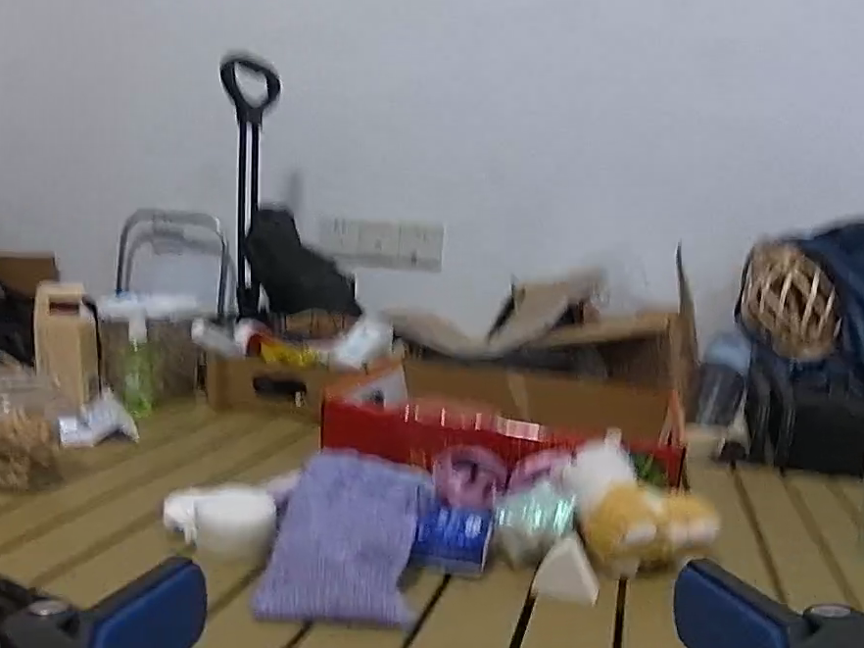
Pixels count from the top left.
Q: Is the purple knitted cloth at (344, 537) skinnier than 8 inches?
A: yes
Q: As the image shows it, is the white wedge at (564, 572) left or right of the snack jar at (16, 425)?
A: right
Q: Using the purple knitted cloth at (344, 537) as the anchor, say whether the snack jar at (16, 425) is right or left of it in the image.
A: left
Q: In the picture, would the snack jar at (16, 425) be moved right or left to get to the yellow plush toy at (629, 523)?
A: right
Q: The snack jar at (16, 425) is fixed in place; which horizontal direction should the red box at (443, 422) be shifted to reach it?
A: left
